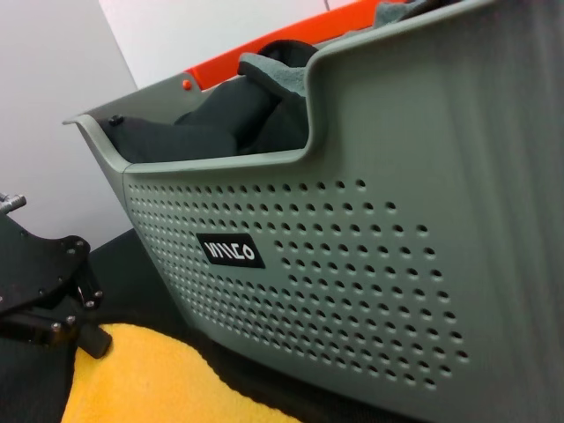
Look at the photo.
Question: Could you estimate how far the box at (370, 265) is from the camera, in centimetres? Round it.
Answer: 23 cm, roughly.

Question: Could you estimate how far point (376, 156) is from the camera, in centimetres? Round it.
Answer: 19 cm, roughly.

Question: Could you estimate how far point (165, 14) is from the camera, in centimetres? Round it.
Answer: 69 cm, roughly.

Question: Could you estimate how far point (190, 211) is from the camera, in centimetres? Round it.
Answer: 31 cm, roughly.

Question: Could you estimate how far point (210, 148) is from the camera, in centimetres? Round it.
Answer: 31 cm, roughly.

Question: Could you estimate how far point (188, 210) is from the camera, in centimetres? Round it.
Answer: 31 cm, roughly.

